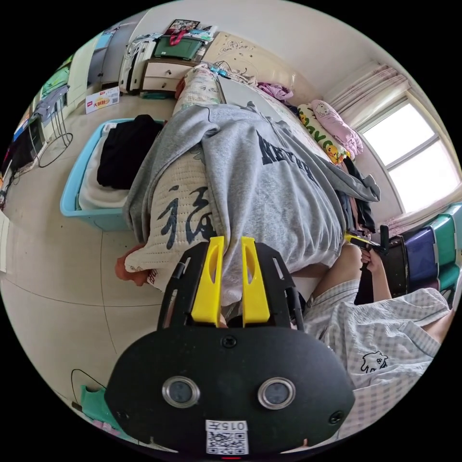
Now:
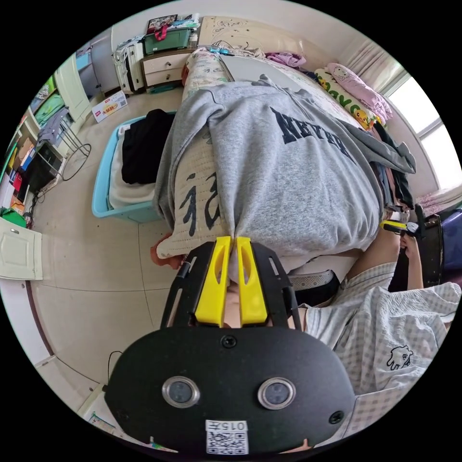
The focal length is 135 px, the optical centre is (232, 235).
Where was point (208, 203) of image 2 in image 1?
[190, 216]
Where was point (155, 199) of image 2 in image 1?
[126, 206]
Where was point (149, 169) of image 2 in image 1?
[126, 175]
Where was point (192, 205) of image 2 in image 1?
[173, 217]
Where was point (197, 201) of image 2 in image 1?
[178, 214]
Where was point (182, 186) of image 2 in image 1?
[162, 197]
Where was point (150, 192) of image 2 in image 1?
[122, 199]
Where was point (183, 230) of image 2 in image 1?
[160, 242]
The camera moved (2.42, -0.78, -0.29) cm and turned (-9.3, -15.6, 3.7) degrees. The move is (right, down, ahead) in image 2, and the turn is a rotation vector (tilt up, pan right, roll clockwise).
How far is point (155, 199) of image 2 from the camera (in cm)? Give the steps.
In image 1: (126, 206)
Lens distortion: too large to triangulate
Estimated depth ≈ 36.0 cm
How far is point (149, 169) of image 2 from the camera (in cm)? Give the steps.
In image 1: (126, 175)
Lens distortion: too large to triangulate
Estimated depth ≈ 40.3 cm
